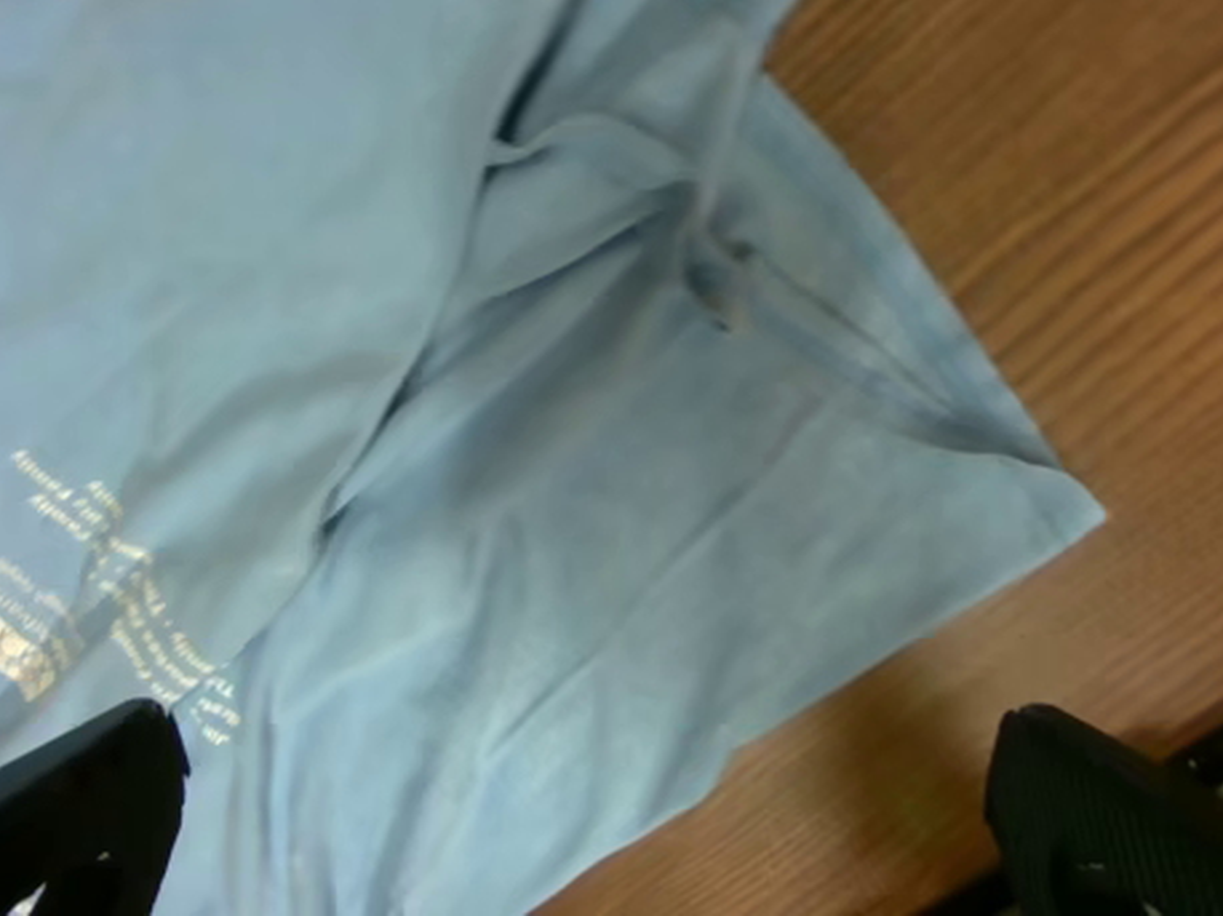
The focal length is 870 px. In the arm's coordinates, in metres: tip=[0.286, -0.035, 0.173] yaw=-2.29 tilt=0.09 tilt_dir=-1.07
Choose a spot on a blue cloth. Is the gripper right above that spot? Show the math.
Blue cloth: at (340, 313)
Where the gripper would land: (569, 346)
Error right in the picture ≈ -0.070 m
Error up in the picture ≈ 0.010 m
Picture right, in the arm's axes = (cos(yaw), sin(yaw)) = (cos(-2.29), sin(-2.29)) = (-0.659, -0.752)
Picture up, in the arm's axes = (-sin(yaw), cos(yaw)) = (0.752, -0.659)
Move = error right * picture right + error up * picture up = -0.070 * (-0.659, -0.752) + 0.010 * (0.752, -0.659) = (0.054, 0.046) m
New position = tip + move = (0.286, -0.035) + (0.054, 0.046) = (0.340, 0.011) m
Length of the move = sqrt(0.054^2 + 0.046^2) = 0.071 m
Lined up (within 0.02 m)? 0.071 >= 0.02, so no
